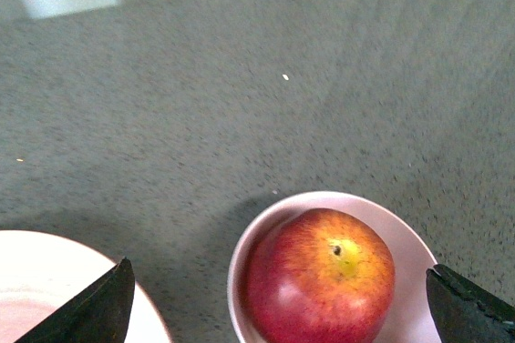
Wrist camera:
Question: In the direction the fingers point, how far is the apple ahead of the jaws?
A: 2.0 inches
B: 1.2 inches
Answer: A

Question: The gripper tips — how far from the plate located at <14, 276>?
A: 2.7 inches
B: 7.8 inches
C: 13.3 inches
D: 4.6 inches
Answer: B

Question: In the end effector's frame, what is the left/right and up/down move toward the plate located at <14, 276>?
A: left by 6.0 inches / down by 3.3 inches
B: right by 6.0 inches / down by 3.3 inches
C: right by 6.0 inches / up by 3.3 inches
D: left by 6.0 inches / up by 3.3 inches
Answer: A

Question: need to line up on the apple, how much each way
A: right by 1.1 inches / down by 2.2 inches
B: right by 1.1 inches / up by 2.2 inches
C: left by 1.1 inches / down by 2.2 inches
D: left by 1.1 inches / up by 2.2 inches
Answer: A

